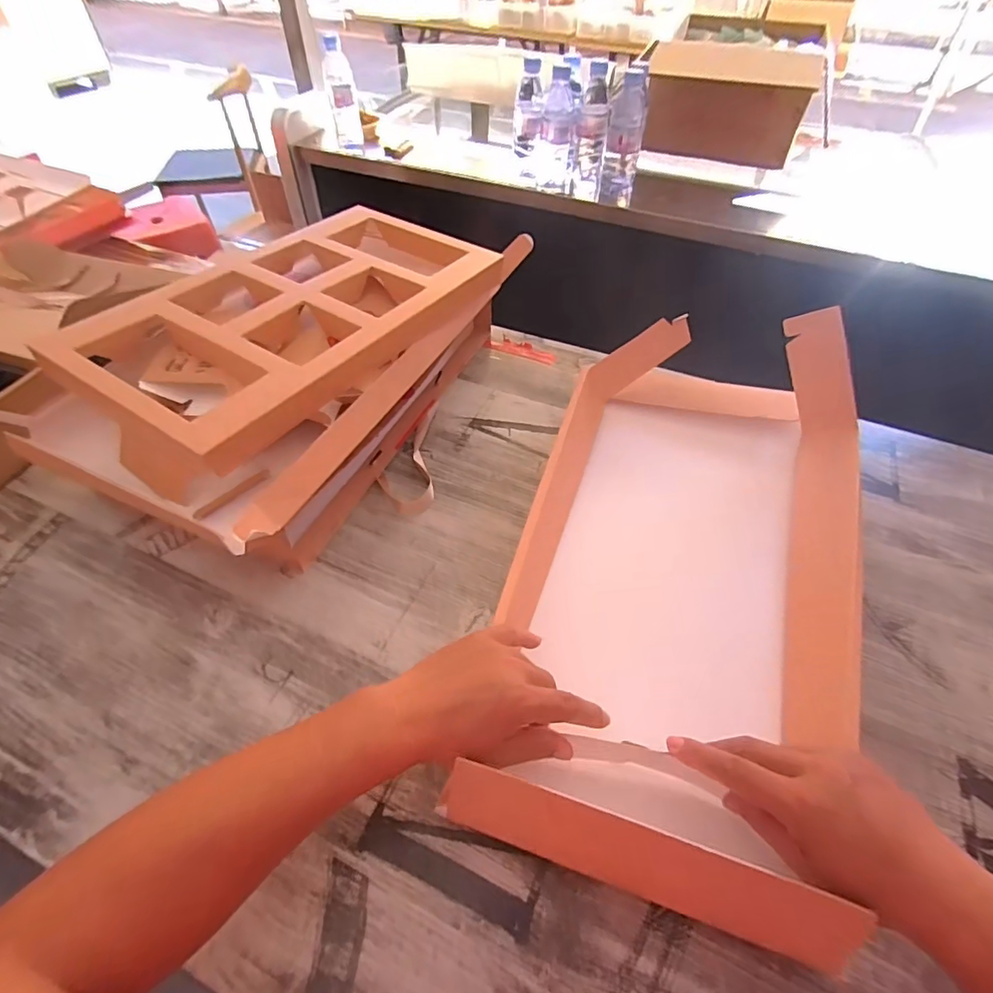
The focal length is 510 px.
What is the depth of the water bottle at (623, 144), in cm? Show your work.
Opposite edges: (635, 64), (614, 206)
True size ≈ 26.1 cm
Size in the image = √((635 - 614)² + (206 - 64)²) = 144 px
Distance from the camera = focal length · true size / size in the image = 510 · 26.1 / 144 = 92.4 cm
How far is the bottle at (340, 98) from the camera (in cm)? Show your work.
Opposite edges: (327, 31), (355, 151)
True size ≈ 25.5 cm
Size in the image = √((355 - 327)² + (151 - 31)²) = 123 px
Distance from the camera = focal length · true size / size in the image = 510 · 25.5 / 123 = 105.7 cm
